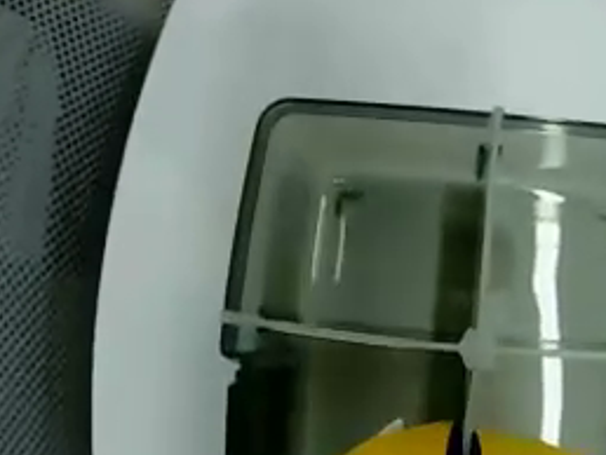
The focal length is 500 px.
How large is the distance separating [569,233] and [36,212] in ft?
0.763

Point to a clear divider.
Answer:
[487,216]

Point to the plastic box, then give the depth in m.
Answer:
(247, 216), 0.119 m

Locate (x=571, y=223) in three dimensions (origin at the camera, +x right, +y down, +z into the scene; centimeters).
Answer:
(8.1, -0.1, 13.6)

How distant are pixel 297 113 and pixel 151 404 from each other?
11.6cm

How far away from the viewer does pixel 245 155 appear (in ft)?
0.576

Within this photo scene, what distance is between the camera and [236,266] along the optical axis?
11.6 cm

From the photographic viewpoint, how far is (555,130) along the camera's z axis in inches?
4.03

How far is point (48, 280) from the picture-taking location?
225mm

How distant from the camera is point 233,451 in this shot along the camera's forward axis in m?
0.112

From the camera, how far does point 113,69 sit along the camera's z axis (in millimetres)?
243

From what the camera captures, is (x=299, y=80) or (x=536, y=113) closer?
(x=536, y=113)

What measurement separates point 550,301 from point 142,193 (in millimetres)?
150

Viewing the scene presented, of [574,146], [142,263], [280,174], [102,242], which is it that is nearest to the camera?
[574,146]

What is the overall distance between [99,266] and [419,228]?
7.09 inches

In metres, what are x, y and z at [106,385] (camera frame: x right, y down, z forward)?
(-0.079, 0.059, 0.175)

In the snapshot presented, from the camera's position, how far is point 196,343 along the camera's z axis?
16.7 centimetres

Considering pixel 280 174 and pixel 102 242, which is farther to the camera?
pixel 102 242

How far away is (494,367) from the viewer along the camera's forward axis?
5.29 inches
